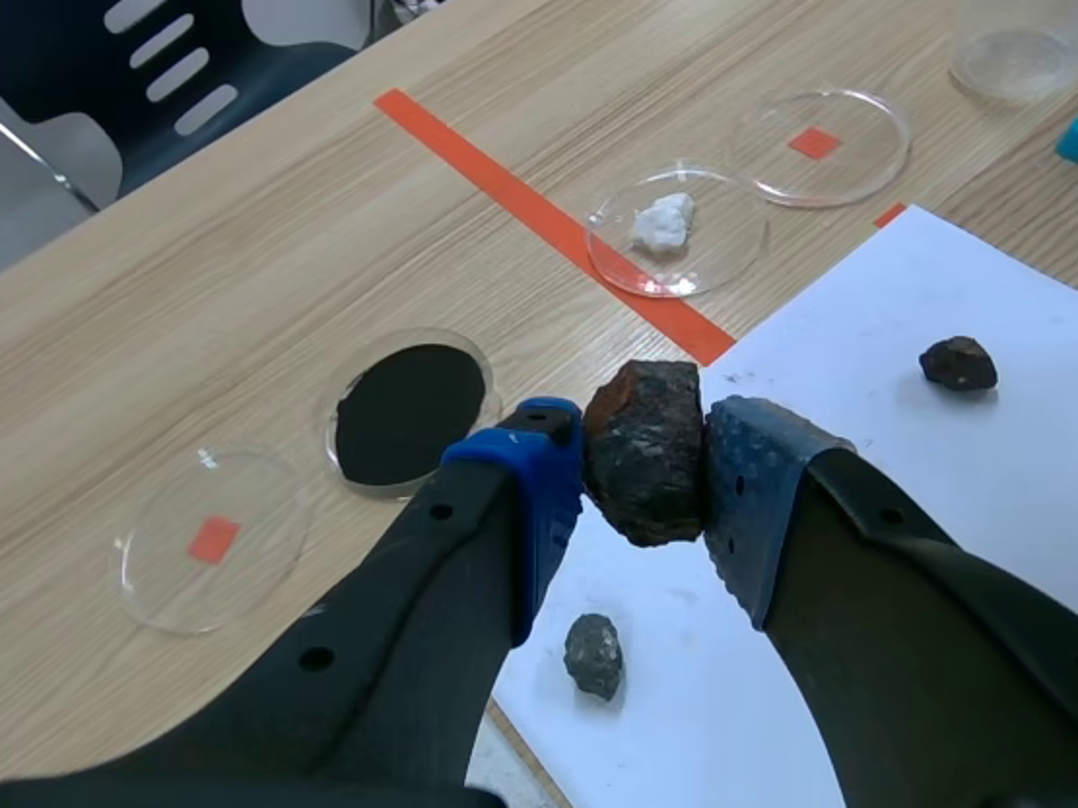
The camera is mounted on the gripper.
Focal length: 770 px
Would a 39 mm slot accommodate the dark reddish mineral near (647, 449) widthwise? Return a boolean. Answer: True
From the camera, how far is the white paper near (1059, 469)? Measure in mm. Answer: That's 288 mm.
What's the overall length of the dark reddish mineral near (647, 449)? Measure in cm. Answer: Roughly 3.6 cm at its longest.
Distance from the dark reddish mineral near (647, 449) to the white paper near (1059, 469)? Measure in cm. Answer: Just about 22.6 cm.
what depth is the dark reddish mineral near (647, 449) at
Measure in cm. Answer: Roughly 14.0 cm.
